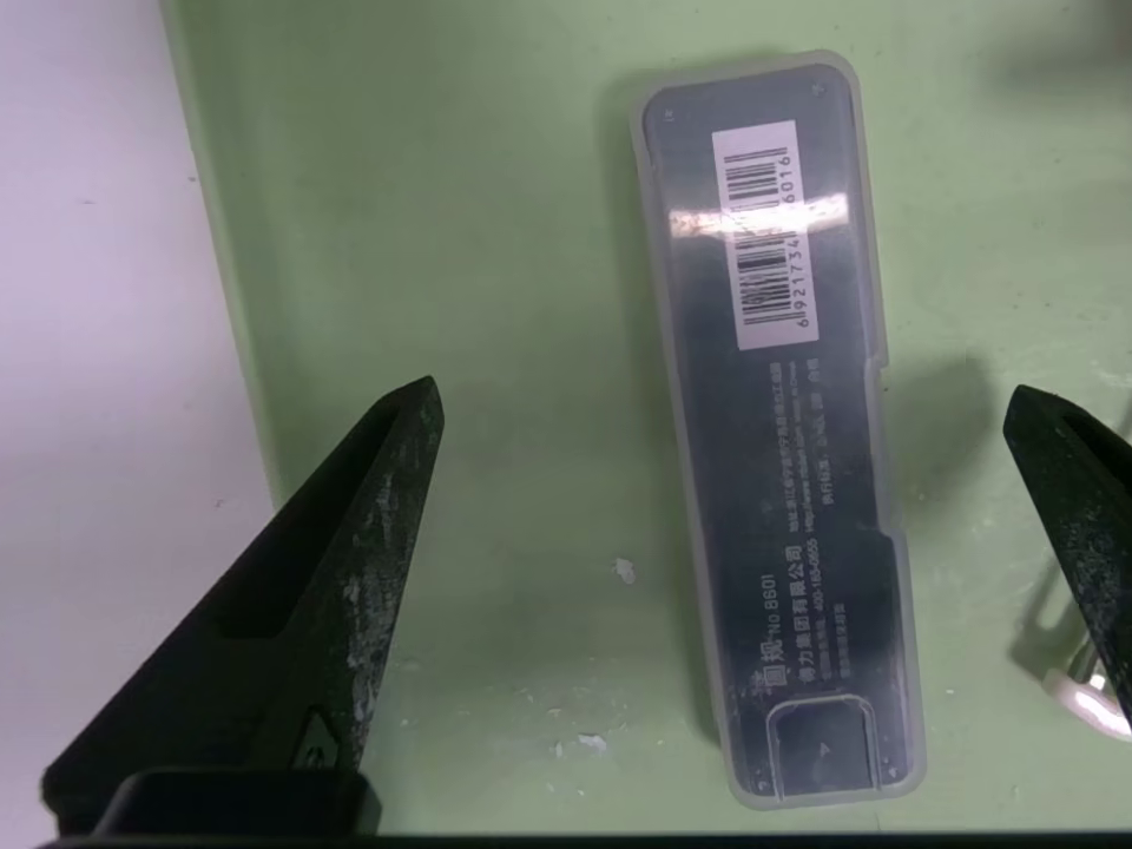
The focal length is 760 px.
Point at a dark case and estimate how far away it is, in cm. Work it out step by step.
Location: (775, 435)
Edge pixels: (678, 444), (881, 421)
Span in pixels = sqrt((881 - 678)^2 + (444 - 421)^2) = 204 px
Actual span ≈ 3.4 cm
Depth = focal length * actual span / span in pixels = 760 * 3.4 / 204 = 12.7 cm
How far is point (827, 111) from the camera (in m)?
0.119
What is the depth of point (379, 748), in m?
0.152
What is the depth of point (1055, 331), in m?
0.133
